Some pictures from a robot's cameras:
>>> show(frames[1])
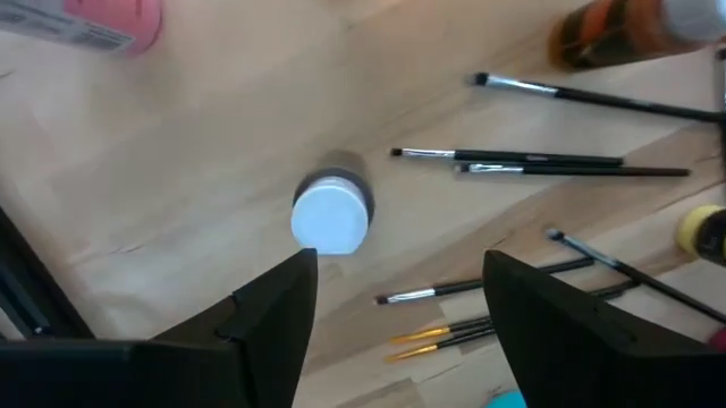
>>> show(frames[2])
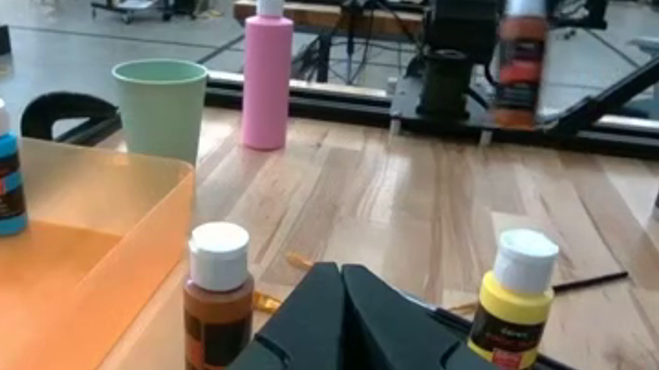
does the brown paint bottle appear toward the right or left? left
